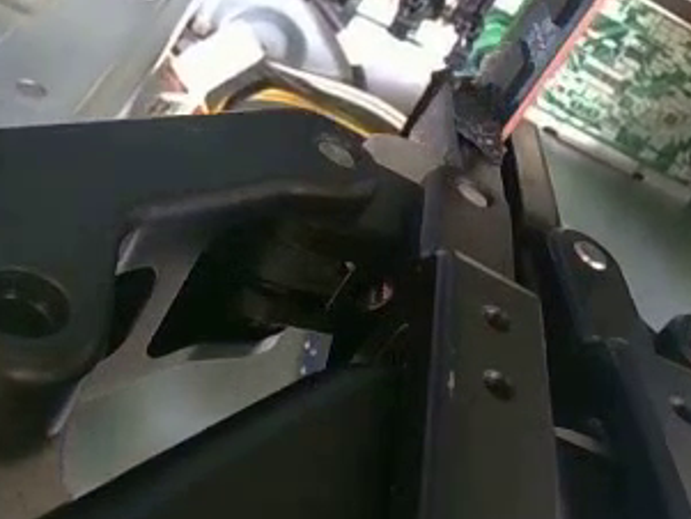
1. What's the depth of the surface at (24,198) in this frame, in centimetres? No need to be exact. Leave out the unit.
8
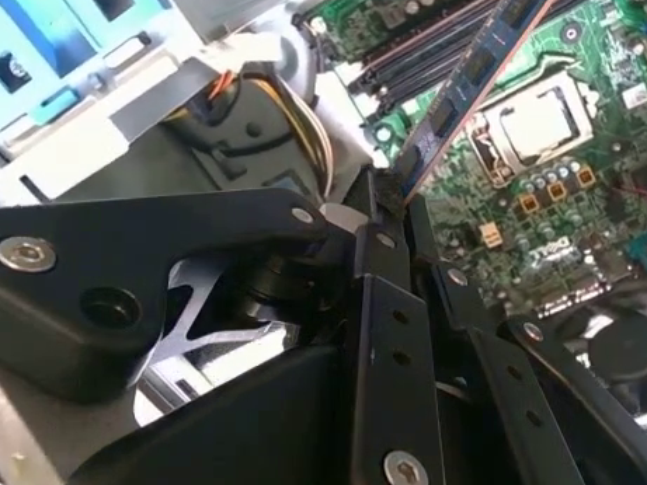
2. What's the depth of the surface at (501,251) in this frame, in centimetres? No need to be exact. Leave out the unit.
36
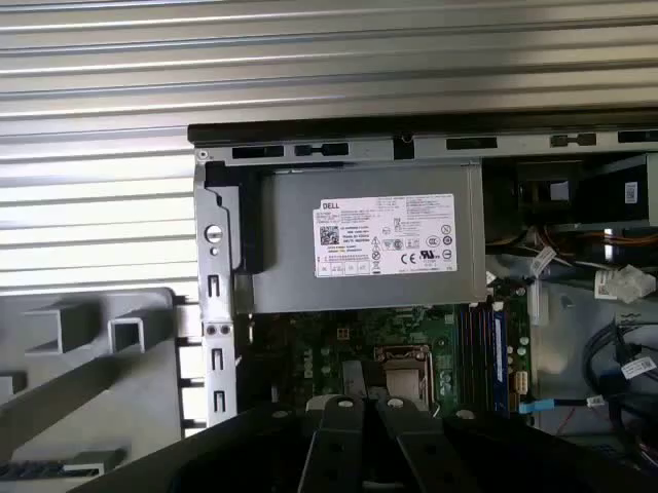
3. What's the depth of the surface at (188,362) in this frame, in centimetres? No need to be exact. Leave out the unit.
38
